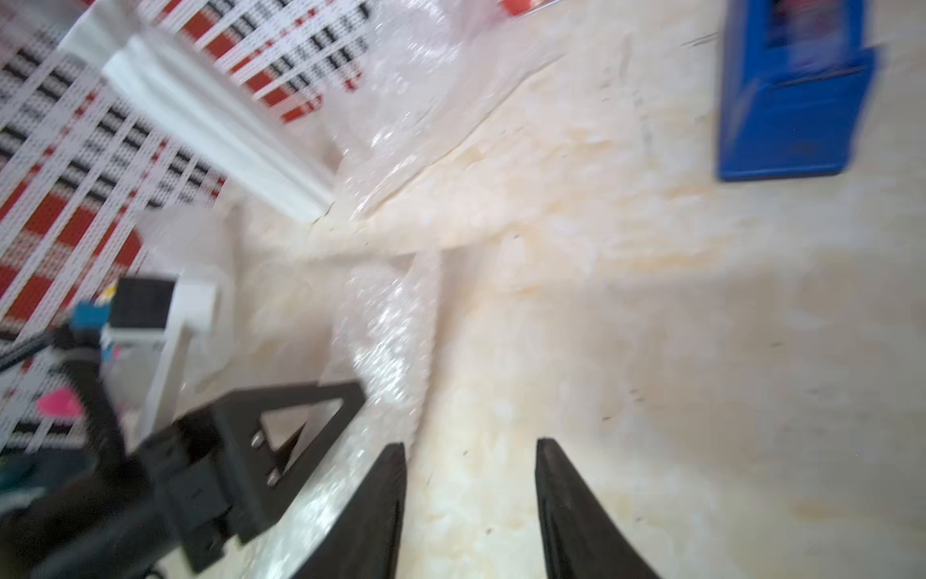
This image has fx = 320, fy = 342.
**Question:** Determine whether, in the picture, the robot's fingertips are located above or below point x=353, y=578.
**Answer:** In the picture, the robot's fingertips are above point x=353, y=578.

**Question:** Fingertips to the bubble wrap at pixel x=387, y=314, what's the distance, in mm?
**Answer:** Distance from the fingertips to the bubble wrap at pixel x=387, y=314: 153 millimetres.

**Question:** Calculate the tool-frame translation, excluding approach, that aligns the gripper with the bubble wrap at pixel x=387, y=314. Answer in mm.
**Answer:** Move 58 millimetres left and 34 millimetres down.

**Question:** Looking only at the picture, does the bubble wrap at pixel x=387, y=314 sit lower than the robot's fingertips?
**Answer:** No.

